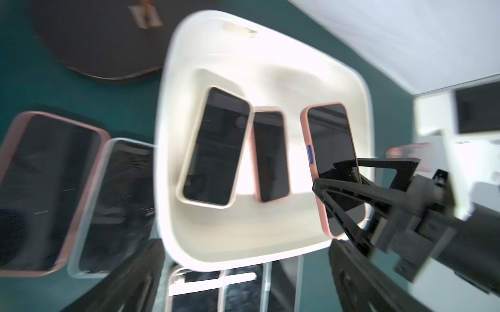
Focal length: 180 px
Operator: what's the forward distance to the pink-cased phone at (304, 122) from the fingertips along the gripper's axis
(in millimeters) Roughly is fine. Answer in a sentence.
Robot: Ignoring sideways offset, the pink-cased phone at (304, 122) is ahead of the fingertips along the gripper's axis by 149 millimeters.
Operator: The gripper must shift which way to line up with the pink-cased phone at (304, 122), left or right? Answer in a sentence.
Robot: Measured against the claw, the pink-cased phone at (304, 122) lies right.
